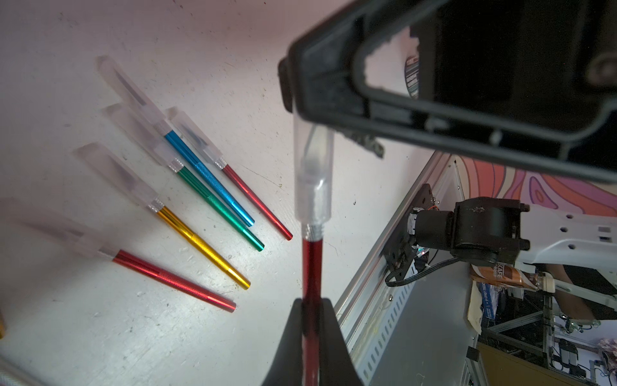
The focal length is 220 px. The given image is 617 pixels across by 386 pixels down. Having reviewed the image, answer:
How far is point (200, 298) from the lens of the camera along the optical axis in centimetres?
16.4

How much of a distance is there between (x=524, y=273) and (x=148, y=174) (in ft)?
2.560

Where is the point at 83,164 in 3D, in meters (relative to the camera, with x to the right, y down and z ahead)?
(-0.136, -0.014, 0.129)

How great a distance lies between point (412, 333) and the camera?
1.268 feet

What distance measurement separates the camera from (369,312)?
0.309m

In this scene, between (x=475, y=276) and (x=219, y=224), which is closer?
(x=219, y=224)

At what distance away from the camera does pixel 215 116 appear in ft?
0.591

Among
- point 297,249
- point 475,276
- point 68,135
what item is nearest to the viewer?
point 68,135

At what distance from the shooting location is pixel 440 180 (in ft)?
1.651

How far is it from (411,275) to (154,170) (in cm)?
41.6

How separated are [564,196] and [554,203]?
0.022 meters

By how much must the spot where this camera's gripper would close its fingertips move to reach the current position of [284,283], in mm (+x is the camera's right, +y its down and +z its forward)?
(-25, 38, 124)

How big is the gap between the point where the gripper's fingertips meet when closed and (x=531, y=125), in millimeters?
99

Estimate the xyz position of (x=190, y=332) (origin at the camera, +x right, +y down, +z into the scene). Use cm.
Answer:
(-9.0, 10.1, 16.3)

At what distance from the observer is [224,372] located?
0.178 m

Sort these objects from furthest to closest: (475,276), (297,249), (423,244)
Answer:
(475,276), (423,244), (297,249)

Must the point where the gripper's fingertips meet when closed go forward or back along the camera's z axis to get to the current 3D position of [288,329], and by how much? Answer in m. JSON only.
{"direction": "back", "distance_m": 0.020}

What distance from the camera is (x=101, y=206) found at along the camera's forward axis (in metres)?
0.133

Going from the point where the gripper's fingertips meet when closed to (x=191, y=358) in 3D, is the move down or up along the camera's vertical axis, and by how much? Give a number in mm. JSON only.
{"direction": "down", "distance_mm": 69}

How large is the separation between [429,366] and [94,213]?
1.879ft

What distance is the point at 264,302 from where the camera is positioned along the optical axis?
20.4 centimetres

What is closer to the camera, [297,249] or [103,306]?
[103,306]

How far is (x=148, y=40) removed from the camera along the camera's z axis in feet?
0.497

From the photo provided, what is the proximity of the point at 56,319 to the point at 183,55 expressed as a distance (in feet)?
0.578

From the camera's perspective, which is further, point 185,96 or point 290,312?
point 185,96

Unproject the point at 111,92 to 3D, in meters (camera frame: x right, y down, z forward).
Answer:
(-0.126, -0.058, 0.138)

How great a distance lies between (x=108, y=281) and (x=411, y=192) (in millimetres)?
428
